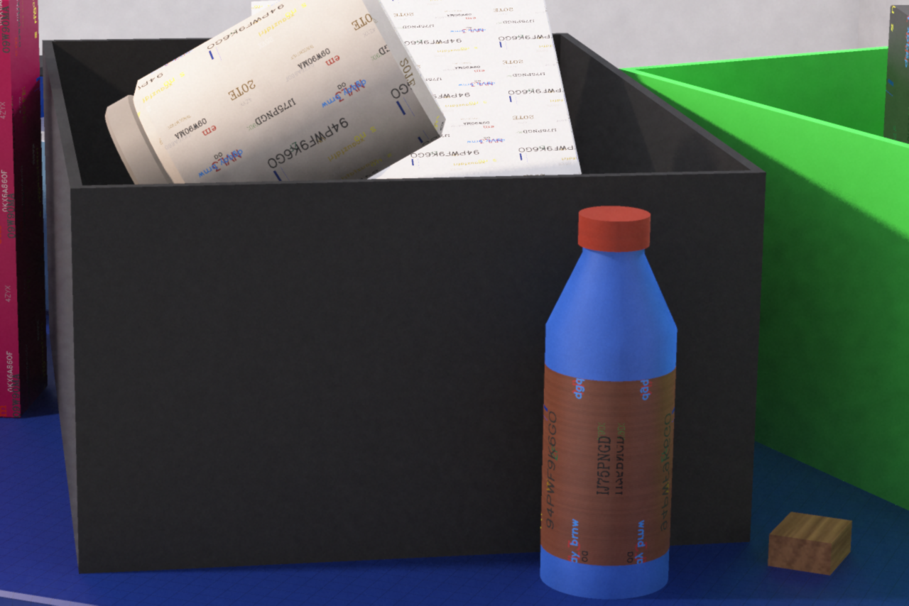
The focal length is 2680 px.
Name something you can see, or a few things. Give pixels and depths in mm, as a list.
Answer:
- bottle (608, 417): 1116 mm

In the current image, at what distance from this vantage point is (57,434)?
4.433 ft

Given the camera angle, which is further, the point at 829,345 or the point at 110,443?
the point at 829,345

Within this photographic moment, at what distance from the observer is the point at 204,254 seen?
1131mm

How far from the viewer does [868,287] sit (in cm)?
126.2

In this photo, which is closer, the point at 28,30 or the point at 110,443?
the point at 110,443

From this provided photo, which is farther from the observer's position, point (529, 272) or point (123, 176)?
point (123, 176)

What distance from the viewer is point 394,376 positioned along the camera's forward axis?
3.805 feet

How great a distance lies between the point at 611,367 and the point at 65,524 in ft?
0.90

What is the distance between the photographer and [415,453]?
3.839 ft

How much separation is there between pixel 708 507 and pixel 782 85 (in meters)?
0.35

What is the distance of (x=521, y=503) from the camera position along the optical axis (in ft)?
3.89

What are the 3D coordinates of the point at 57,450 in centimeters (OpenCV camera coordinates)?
(-19.6, 7.3, 132.5)

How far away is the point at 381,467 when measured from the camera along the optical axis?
1.17 m

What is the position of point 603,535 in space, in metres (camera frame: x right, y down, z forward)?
(0.063, 0.098, 1.129)

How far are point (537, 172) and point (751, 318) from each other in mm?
153

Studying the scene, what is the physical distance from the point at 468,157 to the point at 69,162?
8.53 inches

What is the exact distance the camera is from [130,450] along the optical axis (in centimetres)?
114.7
